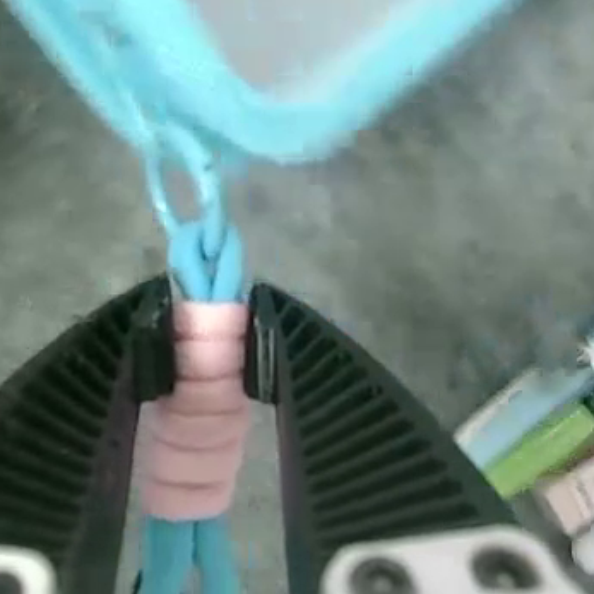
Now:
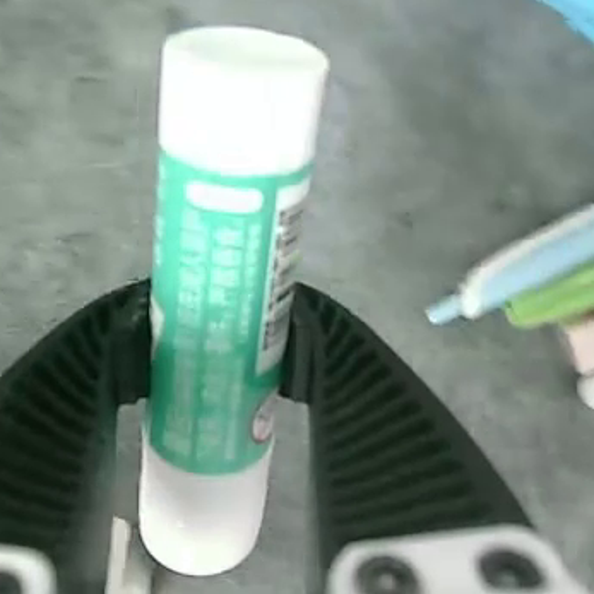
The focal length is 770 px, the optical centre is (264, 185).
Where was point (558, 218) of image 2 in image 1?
[506, 384]
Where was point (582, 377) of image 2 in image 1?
[572, 540]
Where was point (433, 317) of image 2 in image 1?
hidden
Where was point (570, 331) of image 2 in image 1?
[547, 493]
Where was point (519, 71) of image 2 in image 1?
[444, 259]
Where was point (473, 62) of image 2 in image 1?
[405, 257]
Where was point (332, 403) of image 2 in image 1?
on the gripper
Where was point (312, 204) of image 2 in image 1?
hidden
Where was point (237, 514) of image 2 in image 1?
out of view
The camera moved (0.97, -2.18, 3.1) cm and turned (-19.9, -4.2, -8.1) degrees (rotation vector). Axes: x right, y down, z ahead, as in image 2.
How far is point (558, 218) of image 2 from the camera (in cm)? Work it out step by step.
In image 1: (506, 384)
Lens distortion: small
Without the rotation = (506, 384) rotated by (19.9, 4.2, 8.1) degrees = (548, 150)
Shift in y = 150 - 218 = -68 px
Pixels from centre = 150 - 185 = -35 px
Depth = (focal length · move down - pixels from centre · move ahead) / shift = (770 · (-2.18) - (-35) · 3.1) / (-68) = (-1678.6 - (-108.5)) / (-68) = -1570.1 / (-68) = 23.1 cm
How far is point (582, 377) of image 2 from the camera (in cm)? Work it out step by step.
In image 1: (572, 540)
Lens distortion: small
Without the rotation = (572, 540) rotated by (19.9, 4.2, 8.1) degrees = (573, 296)
Shift in y = 296 - 377 = -81 px
Pixels from centre = 296 - 185 = 111 px
Depth = (focal length · move down - pixels from centre · move ahead) / shift = (770 · (-2.18) - 111 · 3.1) / (-81) = (-1678.6 - 344.1) / (-81) = -2022.7 / (-81) = 25.0 cm
